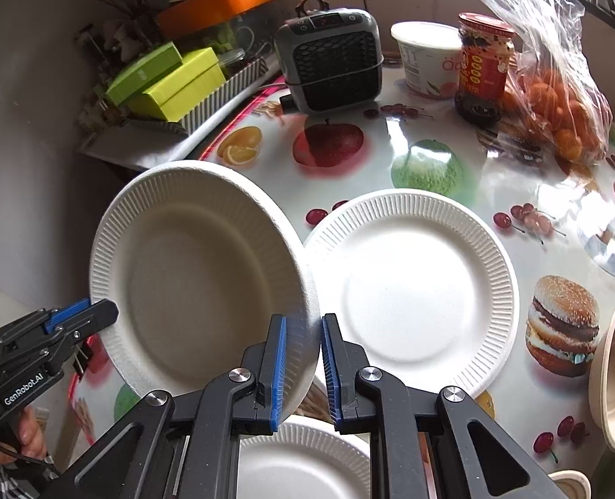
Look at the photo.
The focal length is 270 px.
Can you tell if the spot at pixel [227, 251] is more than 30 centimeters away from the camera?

nope

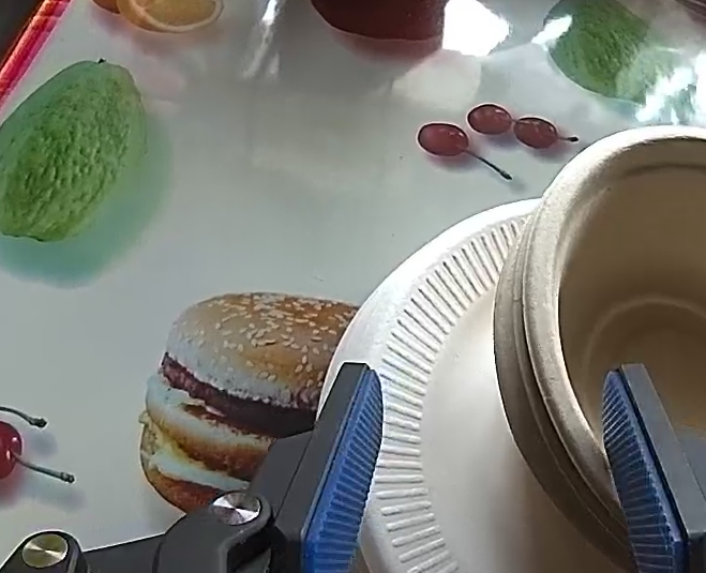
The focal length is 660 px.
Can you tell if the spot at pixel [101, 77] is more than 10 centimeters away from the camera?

yep

